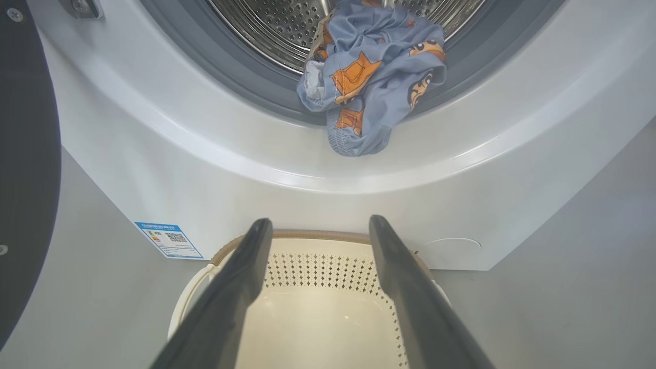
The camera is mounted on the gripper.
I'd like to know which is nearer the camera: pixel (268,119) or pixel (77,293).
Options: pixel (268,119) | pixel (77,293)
pixel (268,119)

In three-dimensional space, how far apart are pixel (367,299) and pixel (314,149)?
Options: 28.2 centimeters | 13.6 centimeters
28.2 centimeters

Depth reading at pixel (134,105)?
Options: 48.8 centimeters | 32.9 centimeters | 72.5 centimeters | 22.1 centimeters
22.1 centimeters

